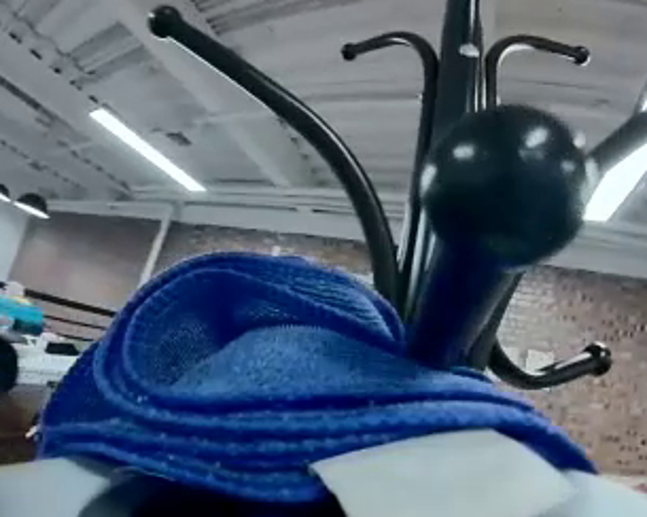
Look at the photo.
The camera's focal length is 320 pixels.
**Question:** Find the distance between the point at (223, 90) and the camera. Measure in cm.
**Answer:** 181.2 cm

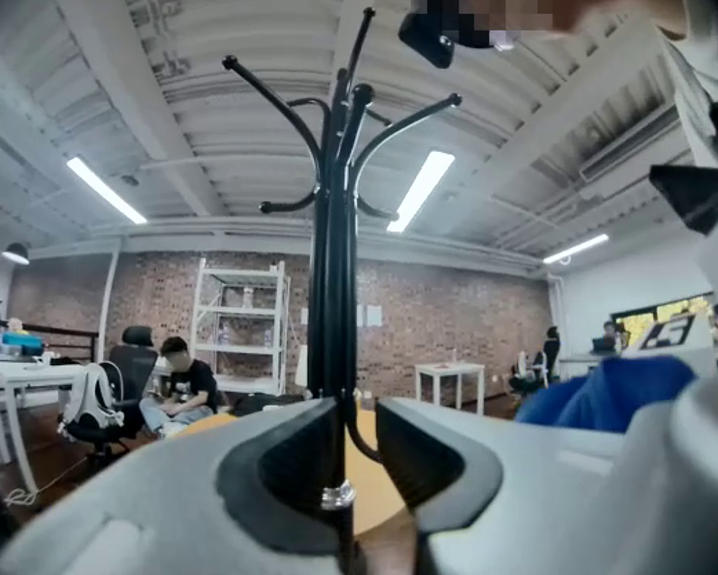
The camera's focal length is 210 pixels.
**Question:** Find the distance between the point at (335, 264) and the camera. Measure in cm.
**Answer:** 21.1 cm

